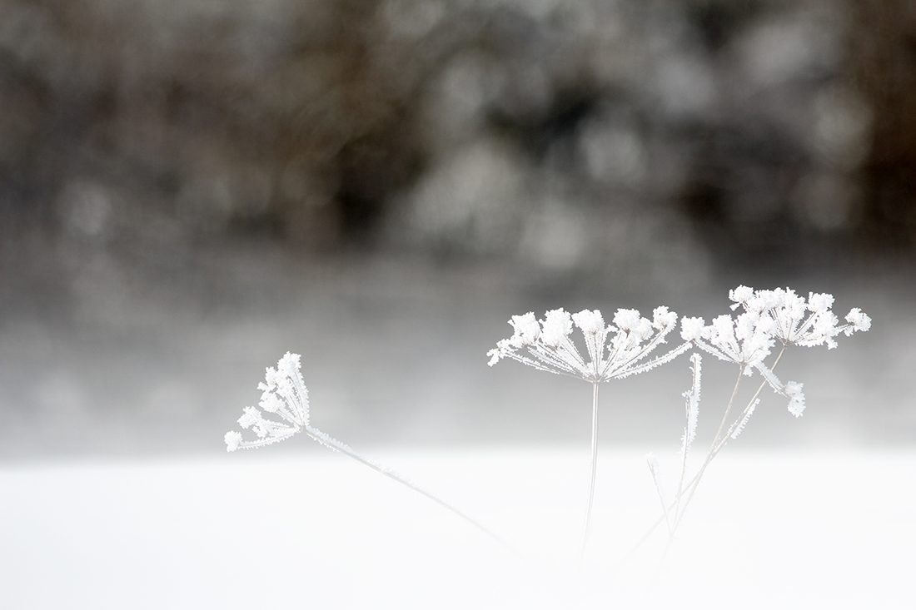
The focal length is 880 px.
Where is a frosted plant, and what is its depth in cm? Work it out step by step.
Pixel: (295, 420)
Opposite edges: (262, 399), (515, 552)
Apparent size = √((515 − 262)² + (552 − 399)²) = 296 px
Physical size ≈ 11.7 cm
Depth = focal length × physical size / apparent size = 880 × 11.7 / 296 = 34.8 cm
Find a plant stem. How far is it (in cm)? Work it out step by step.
Pixel: (401, 481)
Opposite edges: (306, 426), (522, 557)
Apparent size = √((522 − 306)² + (557 − 426)²) = 253 px
Physical size ≈ 9.9 cm
Depth = focal length × physical size / apparent size = 880 × 9.9 / 253 = 34.4 cm
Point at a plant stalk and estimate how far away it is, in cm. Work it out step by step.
Pixel: (594, 467)
Opposite edges: (580, 566), (597, 383)
Apparent size = √((597 − 580)² + (566 − 383)²) = 184 px
Physical size ≈ 7.2 cm
Depth = focal length × physical size / apparent size = 880 × 7.2 / 184 = 34.4 cm
